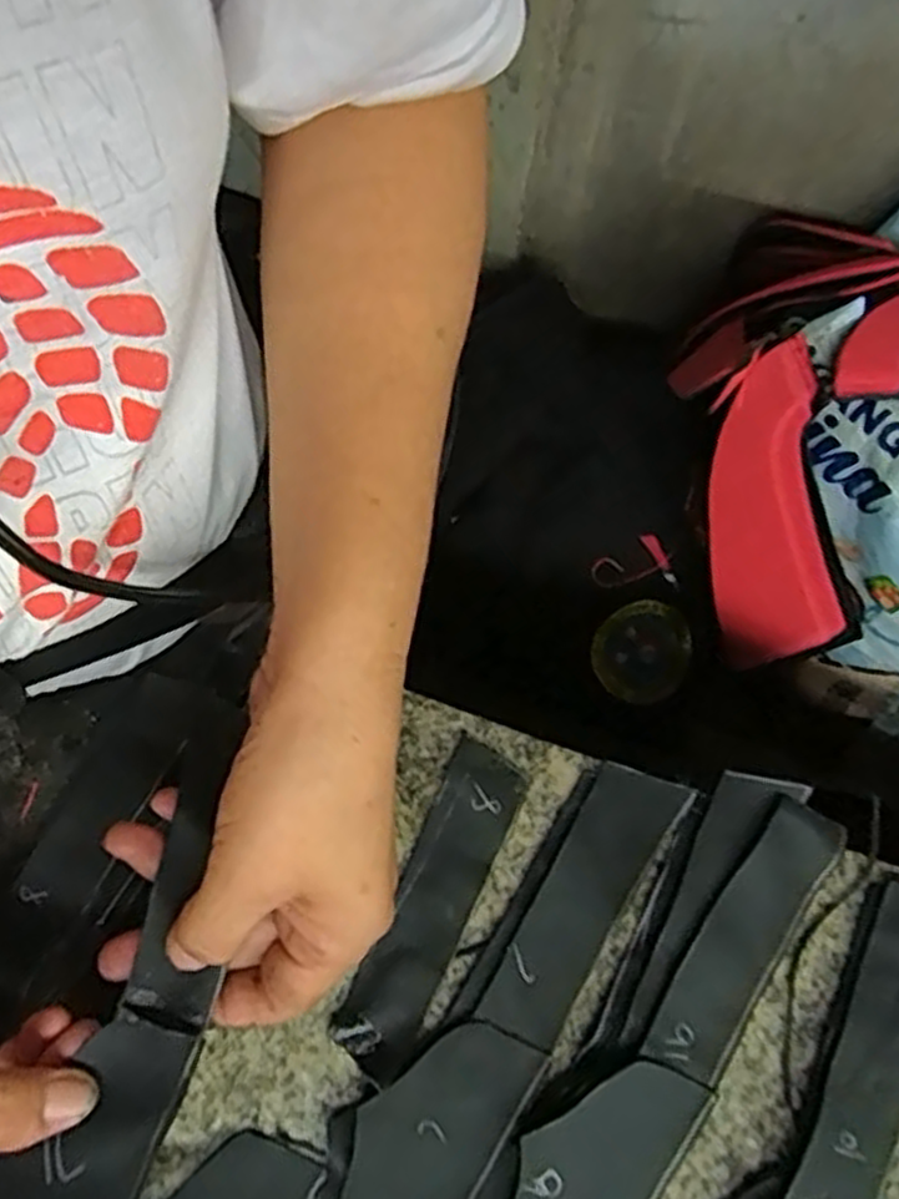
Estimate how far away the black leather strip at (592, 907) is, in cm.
31.6
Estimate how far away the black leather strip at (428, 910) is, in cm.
31.8
